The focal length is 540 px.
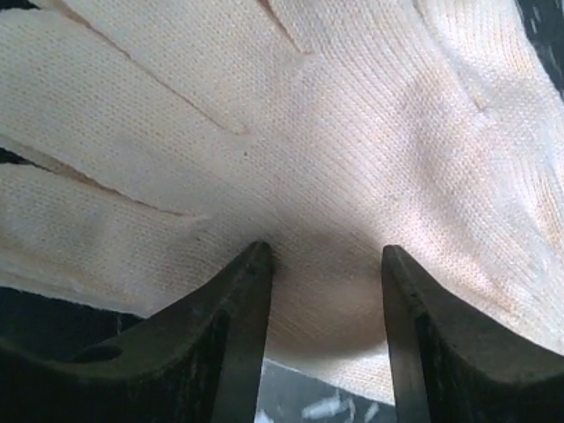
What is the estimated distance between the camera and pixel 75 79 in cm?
12.7

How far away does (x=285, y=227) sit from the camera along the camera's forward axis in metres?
0.145

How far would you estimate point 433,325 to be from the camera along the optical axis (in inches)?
3.44

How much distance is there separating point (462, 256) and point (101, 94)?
4.16 inches

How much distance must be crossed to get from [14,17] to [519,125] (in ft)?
0.426

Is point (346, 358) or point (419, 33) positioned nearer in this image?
point (419, 33)

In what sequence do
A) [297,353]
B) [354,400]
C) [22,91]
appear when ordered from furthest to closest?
[354,400] → [297,353] → [22,91]

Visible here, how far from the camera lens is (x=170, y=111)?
133mm

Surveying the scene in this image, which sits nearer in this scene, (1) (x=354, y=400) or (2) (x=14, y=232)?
(2) (x=14, y=232)

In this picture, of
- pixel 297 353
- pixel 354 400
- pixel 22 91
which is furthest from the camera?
pixel 354 400

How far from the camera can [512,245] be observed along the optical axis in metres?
0.152

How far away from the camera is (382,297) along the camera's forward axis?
14.7 centimetres

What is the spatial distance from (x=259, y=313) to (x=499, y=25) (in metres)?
0.098

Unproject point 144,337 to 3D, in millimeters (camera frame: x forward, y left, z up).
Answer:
(86, 21, -19)

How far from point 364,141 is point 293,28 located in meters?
0.034

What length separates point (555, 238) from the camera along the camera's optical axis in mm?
158

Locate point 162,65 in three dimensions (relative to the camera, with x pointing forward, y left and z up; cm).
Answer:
(13.0, 2.8, 3.5)

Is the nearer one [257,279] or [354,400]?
[257,279]

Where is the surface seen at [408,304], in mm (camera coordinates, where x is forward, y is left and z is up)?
(99, -23, -17)

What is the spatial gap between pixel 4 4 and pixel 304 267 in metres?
0.097

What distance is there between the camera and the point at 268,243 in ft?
0.478

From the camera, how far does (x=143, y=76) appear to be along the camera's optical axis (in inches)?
5.15

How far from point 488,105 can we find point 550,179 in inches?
1.20
